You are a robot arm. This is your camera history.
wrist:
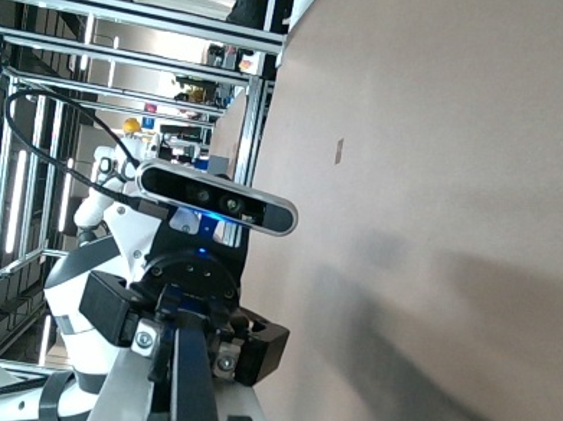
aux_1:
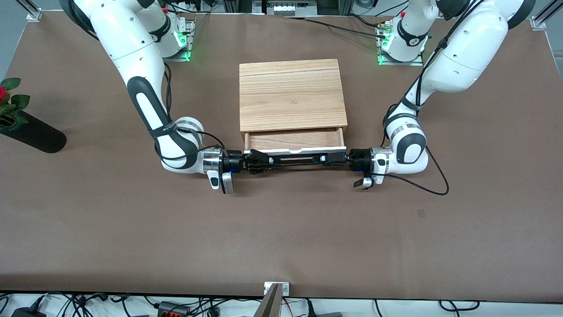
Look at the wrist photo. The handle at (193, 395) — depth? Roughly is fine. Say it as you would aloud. Sixteen centimetres
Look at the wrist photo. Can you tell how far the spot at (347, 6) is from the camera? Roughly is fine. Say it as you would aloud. Seventy-four centimetres
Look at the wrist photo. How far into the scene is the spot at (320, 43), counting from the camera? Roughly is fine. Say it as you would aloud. Eighty-six centimetres
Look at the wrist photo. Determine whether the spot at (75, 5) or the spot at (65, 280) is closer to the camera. The spot at (65, 280)
